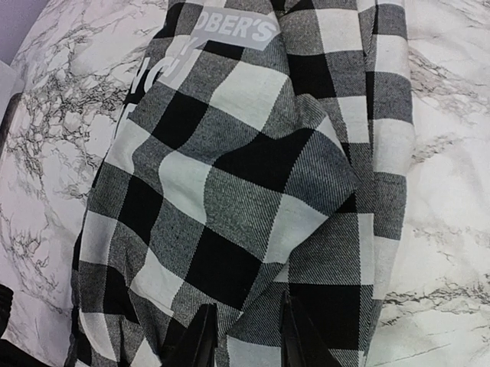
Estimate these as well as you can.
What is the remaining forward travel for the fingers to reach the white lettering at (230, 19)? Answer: roughly 0.13 m
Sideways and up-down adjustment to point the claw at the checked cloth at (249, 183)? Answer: right 0.00 m, then up 0.03 m
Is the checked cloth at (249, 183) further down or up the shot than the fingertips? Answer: up
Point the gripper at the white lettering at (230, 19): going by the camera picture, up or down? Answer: up
